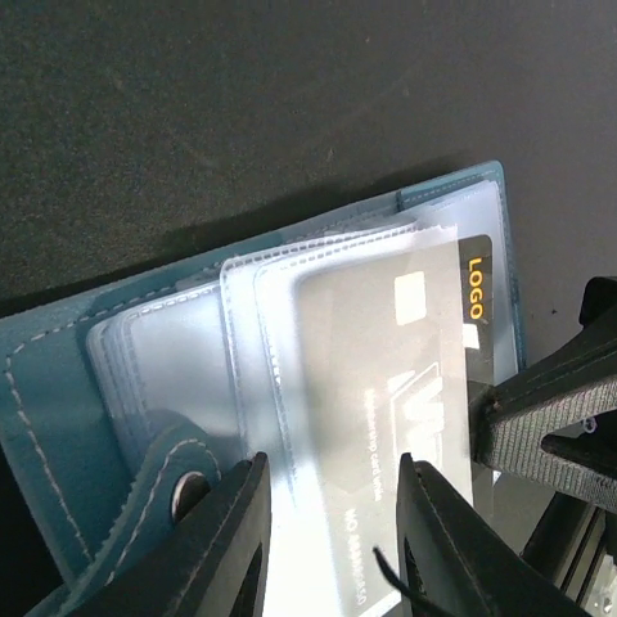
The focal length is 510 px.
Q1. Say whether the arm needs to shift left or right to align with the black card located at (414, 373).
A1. right

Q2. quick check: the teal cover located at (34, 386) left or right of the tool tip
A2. left

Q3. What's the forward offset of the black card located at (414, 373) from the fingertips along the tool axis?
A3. about 3.1 cm

